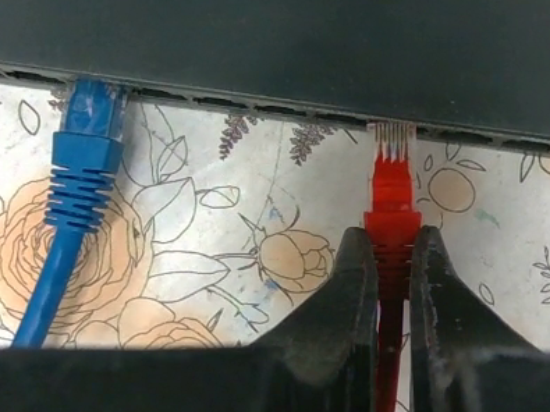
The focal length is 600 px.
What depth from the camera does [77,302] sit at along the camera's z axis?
6.35 inches

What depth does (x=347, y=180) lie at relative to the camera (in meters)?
0.156

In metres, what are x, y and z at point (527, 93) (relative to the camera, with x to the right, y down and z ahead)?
(0.058, -0.026, 0.131)

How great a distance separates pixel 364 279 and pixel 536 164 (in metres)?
0.074

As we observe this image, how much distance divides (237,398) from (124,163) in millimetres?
135

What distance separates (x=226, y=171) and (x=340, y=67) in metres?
0.042

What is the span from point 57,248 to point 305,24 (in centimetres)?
7.8

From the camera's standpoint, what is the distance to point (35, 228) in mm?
164

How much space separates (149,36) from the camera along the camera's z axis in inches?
5.66

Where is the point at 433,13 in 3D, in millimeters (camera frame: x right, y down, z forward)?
(37, -45, 135)

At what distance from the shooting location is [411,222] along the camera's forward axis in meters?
0.131

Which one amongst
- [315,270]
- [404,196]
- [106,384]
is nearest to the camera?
[106,384]

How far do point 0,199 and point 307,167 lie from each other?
76mm

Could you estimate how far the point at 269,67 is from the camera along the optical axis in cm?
14.0

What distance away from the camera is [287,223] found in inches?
6.18

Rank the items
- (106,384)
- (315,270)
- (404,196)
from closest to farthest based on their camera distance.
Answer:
(106,384) < (404,196) < (315,270)

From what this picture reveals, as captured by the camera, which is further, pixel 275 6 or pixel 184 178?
pixel 184 178

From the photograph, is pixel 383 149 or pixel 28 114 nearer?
pixel 383 149

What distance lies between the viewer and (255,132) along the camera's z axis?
0.160 m

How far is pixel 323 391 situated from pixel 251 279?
0.372 feet

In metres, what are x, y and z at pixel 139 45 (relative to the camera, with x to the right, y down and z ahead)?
(-0.030, -0.037, 0.144)

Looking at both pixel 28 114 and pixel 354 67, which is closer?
pixel 354 67

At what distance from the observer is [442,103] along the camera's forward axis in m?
0.134
